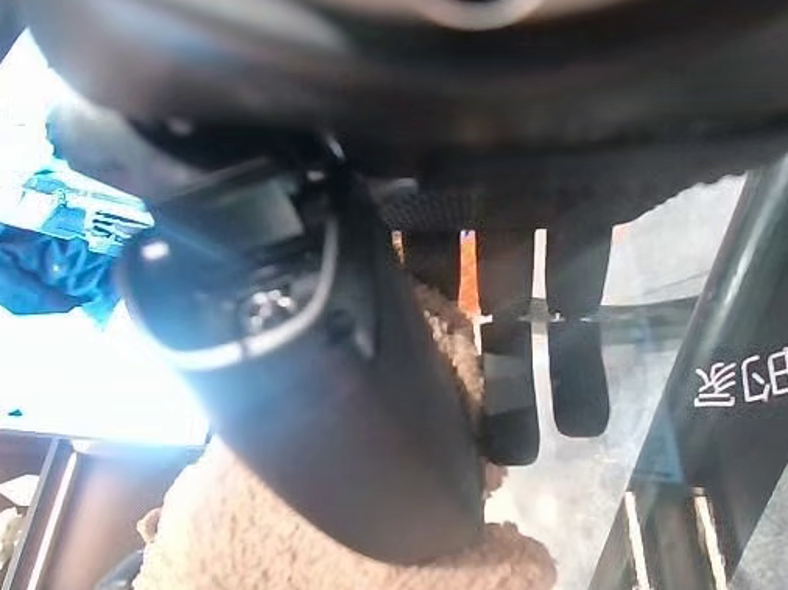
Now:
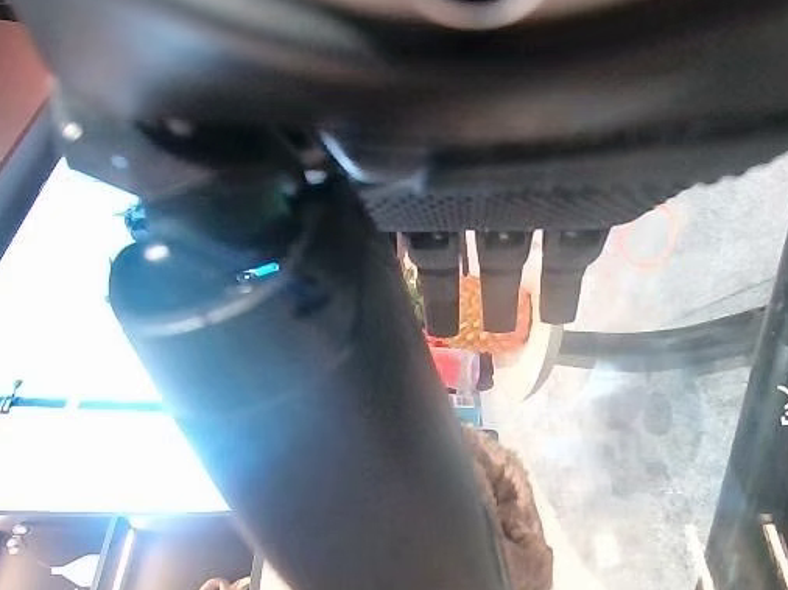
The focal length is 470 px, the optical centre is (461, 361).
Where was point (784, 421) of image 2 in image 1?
[696, 402]
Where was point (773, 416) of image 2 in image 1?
[688, 397]
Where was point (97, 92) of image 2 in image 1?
on the gripper
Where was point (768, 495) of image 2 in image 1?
[676, 469]
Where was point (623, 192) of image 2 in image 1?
on the gripper
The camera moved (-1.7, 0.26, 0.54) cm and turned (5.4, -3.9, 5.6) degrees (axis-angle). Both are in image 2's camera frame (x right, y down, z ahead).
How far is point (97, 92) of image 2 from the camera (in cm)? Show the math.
Match in image 1: it moves with the camera, so can't triangulate
Depth ≈ 4.6 cm
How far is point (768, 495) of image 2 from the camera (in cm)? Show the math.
Match in image 1: (676, 469)
Lens distortion: small
Without the rotation = (676, 469) rotated by (-5.4, 3.9, -5.6) degrees = (735, 497)
Disparity in x = 735 - 768 = -33 px
Pixels from centre = 735 - 461 = 274 px
Depth = (focal length · move right - pixels from centre · move ahead) / disparity = (470 · (-1.7) - 274 · 0.54) / (-33) = (-799 - 147.96) / (-33) = -946.96 / (-33) = 28.7 cm
